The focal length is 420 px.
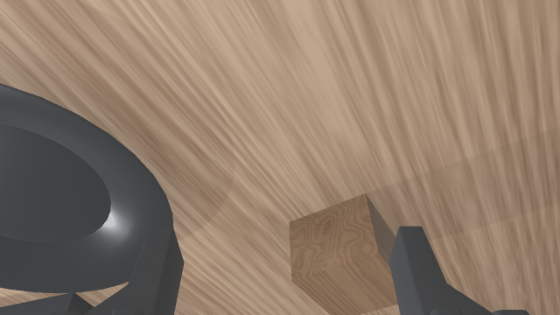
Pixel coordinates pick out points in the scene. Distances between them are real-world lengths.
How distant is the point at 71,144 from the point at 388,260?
193 millimetres

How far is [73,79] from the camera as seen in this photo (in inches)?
8.22

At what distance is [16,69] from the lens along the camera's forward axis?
0.20 meters

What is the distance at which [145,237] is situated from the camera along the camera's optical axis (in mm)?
276

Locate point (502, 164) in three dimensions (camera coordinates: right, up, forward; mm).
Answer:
(136, -4, 258)

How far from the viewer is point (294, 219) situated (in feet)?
0.95

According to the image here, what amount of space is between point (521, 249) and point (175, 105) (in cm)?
27.9

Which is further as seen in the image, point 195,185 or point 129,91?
point 195,185

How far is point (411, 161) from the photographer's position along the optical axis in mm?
254

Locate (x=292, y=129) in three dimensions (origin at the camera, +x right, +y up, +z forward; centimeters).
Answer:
(0.7, 1.6, 23.4)

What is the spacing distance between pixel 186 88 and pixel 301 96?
59mm

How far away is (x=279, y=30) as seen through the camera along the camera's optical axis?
0.19 meters

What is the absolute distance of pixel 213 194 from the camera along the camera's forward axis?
27.1 cm

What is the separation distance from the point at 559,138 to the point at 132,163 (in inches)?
9.49

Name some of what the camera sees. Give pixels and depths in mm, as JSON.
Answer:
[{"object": "block", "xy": [344, 257], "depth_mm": 251}, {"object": "plate", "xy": [69, 200], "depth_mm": 266}]

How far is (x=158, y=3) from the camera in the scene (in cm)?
18.3

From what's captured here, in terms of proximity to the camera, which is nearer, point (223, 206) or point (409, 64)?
point (409, 64)

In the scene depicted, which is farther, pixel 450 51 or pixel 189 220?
pixel 189 220
